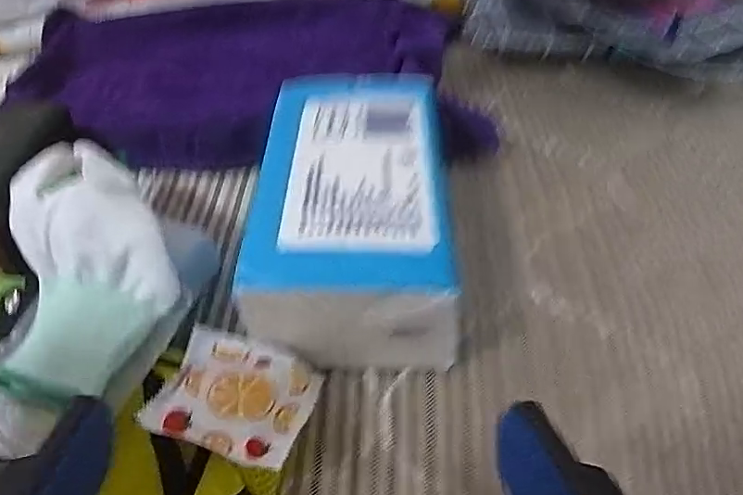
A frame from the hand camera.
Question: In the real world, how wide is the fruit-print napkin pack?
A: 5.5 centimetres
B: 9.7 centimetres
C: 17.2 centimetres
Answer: A: 5.5 centimetres

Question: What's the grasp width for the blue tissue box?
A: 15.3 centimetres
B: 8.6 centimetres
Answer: B: 8.6 centimetres

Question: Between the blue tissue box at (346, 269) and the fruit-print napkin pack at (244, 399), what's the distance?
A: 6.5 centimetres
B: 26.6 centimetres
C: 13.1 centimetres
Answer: A: 6.5 centimetres

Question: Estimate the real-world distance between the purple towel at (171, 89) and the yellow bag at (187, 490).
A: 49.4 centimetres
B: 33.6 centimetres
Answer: B: 33.6 centimetres

